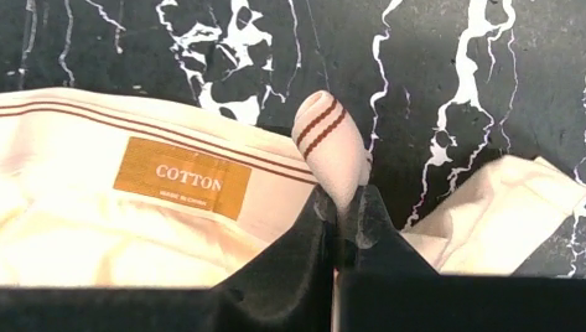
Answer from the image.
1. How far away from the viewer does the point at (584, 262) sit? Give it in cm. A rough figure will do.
Around 22 centimetres.
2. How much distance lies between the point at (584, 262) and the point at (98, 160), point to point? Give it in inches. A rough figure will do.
Around 9 inches.
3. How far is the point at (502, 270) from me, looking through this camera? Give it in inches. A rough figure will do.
Around 8 inches.
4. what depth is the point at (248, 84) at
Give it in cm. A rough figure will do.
Around 24 centimetres.
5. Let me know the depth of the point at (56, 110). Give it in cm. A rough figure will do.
Around 25 centimetres.
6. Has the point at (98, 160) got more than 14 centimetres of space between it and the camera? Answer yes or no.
Yes.
